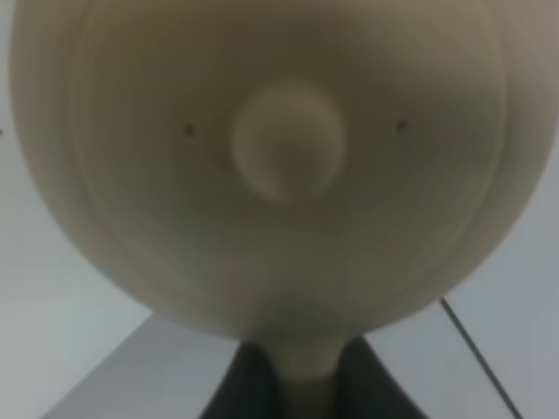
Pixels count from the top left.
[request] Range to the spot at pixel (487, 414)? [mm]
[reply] about 477 millimeters
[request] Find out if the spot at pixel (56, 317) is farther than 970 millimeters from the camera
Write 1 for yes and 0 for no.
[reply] 0
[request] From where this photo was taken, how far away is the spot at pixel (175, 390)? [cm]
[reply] about 57.5 centimeters
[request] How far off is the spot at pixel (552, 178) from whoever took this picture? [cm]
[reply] about 45.5 centimeters
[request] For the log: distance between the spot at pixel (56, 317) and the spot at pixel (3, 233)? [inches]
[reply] about 5.3 inches
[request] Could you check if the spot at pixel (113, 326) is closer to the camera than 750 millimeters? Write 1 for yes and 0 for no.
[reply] 1
